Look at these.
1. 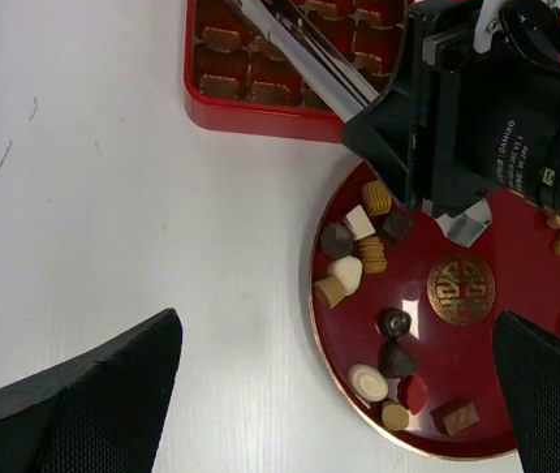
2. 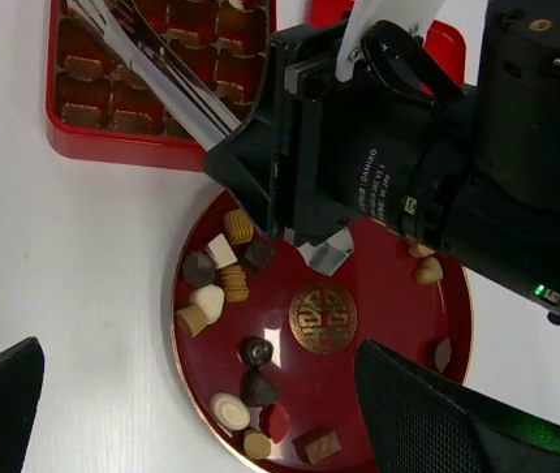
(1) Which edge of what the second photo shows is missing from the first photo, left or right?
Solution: Right.
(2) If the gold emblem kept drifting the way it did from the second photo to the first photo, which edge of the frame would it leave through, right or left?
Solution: Right.
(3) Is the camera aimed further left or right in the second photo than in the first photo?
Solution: Right.
